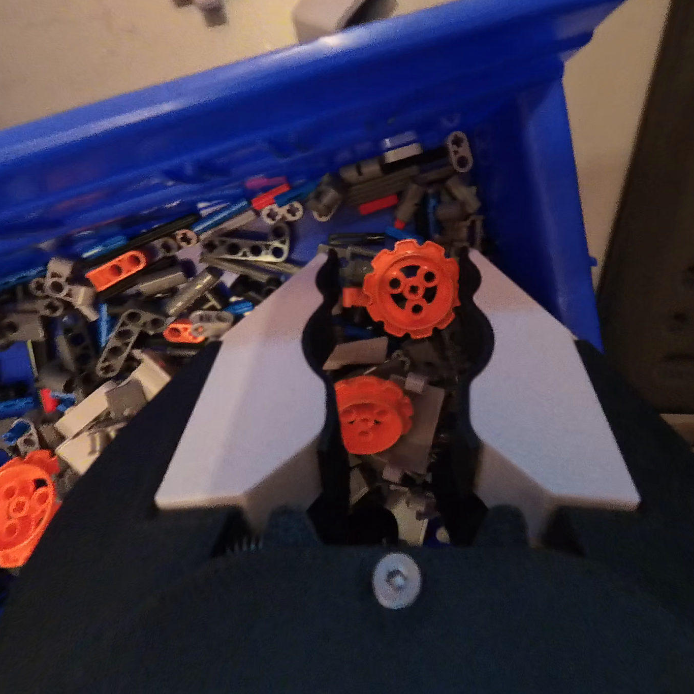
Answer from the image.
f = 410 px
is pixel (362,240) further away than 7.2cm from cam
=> Yes
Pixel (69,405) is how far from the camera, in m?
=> It's 0.194m away.
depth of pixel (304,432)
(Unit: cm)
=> Its depth is about 7.6cm.
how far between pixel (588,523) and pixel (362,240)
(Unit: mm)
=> It's about 128mm.
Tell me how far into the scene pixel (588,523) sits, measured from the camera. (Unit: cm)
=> I'd estimate 5.8cm.
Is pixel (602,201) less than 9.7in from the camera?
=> Yes
